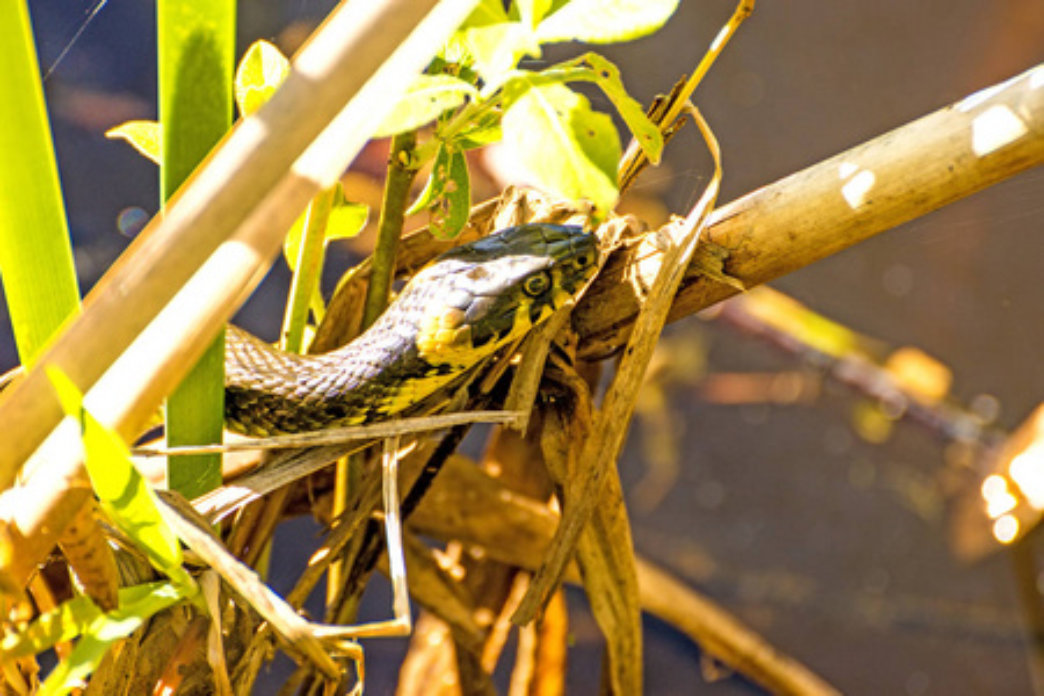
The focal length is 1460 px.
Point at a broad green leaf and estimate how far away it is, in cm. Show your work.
Location: (121, 486)
Endpoints: (52, 370), (184, 585)
Size in pixels = sqrt((184 - 52)^2 + (585 - 370)^2) = 252 px
Actual size ≈ 4.0 cm
Distance = focal length * actual size / size in pixels = 1460 * 4.0 / 252 = 23.2 cm
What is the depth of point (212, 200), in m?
0.218
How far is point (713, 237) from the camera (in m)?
0.279
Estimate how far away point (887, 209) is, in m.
0.257
